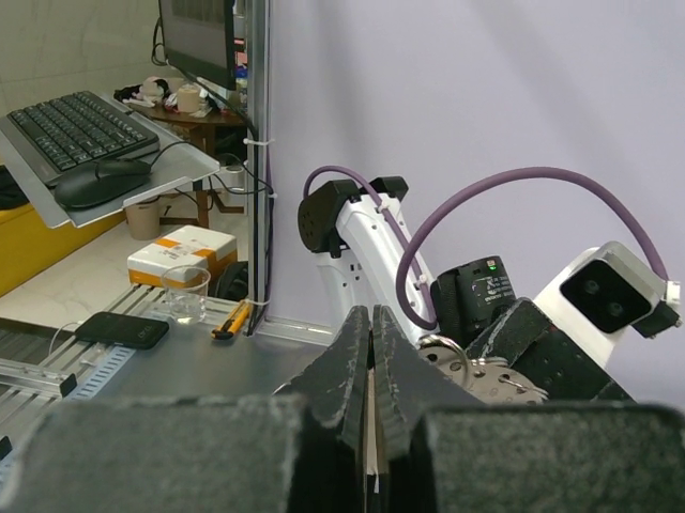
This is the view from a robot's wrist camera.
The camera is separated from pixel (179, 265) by 1.35 meters.
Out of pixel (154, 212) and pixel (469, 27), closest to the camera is pixel (469, 27).
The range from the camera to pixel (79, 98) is 0.79 meters.
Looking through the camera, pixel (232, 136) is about 2.65 meters away.
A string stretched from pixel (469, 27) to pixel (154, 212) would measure 2.65 meters.
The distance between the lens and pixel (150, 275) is 1.34 meters.
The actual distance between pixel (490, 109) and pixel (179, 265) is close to 0.98 meters.
